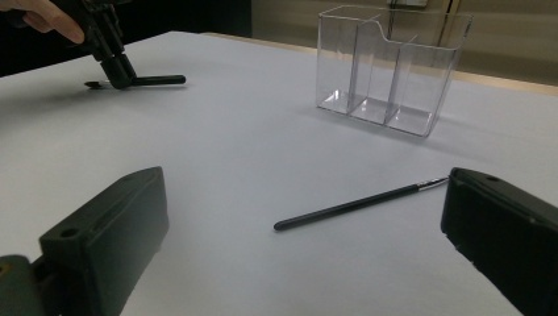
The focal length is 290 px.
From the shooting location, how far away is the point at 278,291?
16.1 centimetres

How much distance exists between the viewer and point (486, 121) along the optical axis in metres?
0.299

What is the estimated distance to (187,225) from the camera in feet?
0.662

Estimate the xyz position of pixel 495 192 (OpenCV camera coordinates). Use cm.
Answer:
(5.4, 0.9, 7.1)

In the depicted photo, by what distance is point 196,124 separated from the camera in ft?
1.031

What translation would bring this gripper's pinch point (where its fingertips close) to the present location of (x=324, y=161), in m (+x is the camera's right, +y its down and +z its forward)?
(0.032, -0.003, 0.142)

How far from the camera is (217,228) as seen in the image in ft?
0.652

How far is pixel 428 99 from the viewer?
25.6 cm

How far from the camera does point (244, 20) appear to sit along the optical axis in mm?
1368

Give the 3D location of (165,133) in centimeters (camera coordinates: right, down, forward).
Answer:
(-12.0, -2.5, 30.2)

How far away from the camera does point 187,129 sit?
1.006ft

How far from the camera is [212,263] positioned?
6.95 inches

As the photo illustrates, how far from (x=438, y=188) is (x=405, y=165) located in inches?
1.32

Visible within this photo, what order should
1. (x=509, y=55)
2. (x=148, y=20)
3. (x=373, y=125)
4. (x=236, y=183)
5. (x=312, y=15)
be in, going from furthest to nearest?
(x=312, y=15)
(x=509, y=55)
(x=148, y=20)
(x=373, y=125)
(x=236, y=183)

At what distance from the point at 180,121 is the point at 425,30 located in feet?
0.891

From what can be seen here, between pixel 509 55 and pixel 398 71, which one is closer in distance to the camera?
pixel 398 71

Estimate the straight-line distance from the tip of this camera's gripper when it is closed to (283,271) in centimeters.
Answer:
8.6

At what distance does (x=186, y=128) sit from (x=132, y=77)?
0.152 metres

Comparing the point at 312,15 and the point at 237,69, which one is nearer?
the point at 237,69

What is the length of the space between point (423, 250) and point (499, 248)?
0.390 ft

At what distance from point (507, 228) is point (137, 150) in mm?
286

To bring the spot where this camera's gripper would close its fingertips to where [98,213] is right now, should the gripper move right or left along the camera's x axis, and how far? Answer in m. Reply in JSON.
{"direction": "left", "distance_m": 0.047}

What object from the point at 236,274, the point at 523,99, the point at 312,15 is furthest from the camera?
the point at 312,15

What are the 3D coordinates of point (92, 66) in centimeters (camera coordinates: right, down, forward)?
(-31.7, -15.5, 48.4)

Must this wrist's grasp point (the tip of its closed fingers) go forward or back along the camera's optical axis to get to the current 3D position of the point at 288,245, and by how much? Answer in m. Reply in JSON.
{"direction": "forward", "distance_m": 0.073}

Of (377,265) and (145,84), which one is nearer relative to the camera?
(377,265)
